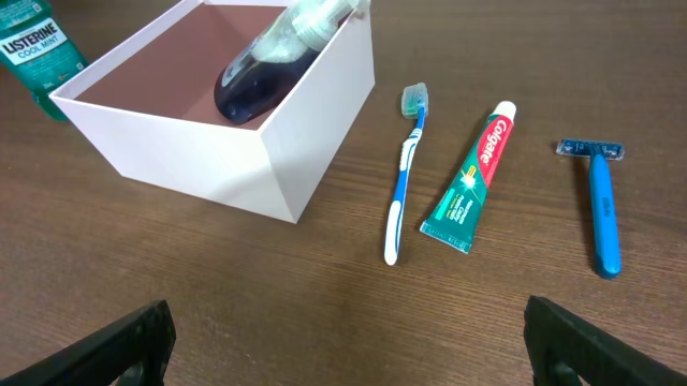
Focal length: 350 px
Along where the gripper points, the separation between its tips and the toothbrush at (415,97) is 262 millimetres.
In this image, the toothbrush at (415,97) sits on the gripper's right.
